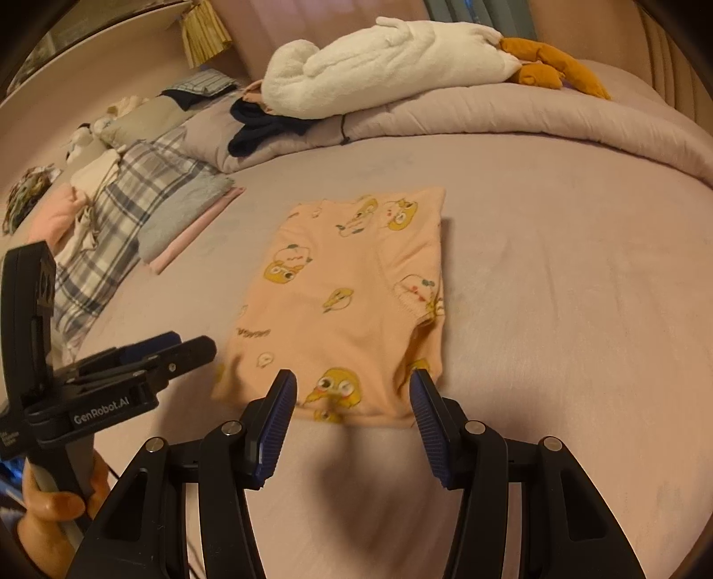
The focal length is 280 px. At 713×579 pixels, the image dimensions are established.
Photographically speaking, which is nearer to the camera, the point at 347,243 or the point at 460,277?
the point at 460,277

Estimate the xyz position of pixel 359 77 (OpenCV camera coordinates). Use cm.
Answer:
(0.8, -39.4, 35.8)

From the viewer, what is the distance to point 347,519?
0.389 feet

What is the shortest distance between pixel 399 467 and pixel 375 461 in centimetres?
1.5

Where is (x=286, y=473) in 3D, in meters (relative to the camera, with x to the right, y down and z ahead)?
(-0.044, 0.109, 0.148)

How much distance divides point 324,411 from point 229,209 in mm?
486

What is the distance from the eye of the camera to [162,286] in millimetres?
402

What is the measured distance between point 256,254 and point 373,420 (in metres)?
0.26

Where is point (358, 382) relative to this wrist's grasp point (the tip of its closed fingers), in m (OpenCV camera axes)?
(0.001, 0.008, 0.021)

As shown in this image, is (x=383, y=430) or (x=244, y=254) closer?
(x=383, y=430)

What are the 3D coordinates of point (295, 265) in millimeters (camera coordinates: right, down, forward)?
(-53, -34, 242)

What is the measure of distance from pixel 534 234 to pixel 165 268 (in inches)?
23.06

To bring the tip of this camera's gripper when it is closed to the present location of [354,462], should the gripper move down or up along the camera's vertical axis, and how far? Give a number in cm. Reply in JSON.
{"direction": "down", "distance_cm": 5.7}

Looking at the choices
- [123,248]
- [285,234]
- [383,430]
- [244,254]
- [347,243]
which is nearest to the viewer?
[383,430]

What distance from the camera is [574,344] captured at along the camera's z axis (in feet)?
0.45

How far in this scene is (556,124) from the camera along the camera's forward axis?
0.27 metres

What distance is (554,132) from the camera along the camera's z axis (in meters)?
0.29

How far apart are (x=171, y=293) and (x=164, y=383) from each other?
1.019 ft

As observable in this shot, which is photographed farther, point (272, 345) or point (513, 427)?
point (272, 345)

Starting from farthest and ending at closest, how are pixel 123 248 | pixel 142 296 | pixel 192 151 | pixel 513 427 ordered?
pixel 192 151, pixel 123 248, pixel 142 296, pixel 513 427

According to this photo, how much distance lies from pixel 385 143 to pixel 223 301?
390mm

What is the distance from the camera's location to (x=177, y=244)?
1.496ft

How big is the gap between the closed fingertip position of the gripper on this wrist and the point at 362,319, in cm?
4.4

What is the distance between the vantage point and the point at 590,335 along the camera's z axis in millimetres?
133

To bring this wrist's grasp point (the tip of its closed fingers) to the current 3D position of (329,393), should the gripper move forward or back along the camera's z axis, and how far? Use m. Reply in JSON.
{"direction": "forward", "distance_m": 0.026}

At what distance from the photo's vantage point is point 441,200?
0.20 meters

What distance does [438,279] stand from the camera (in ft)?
0.52
